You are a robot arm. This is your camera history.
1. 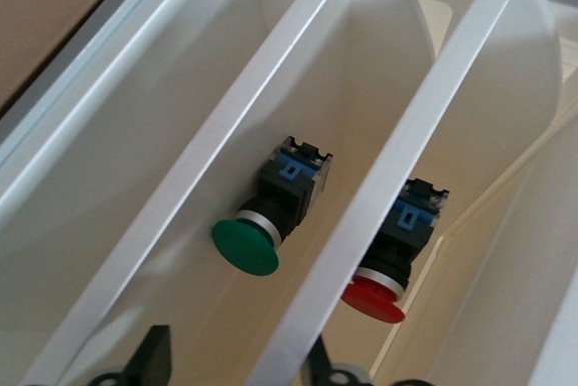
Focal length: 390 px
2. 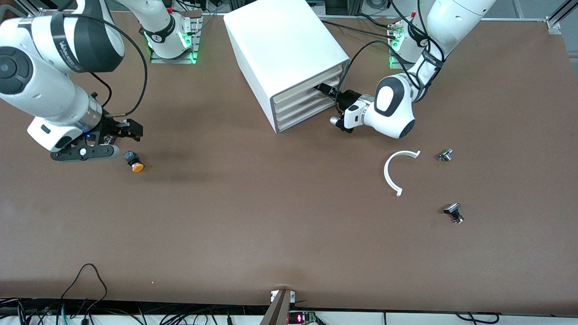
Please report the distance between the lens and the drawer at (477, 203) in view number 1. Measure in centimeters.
Somewhere near 30.7 cm.
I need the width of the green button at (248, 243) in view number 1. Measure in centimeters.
About 3.8 cm across.
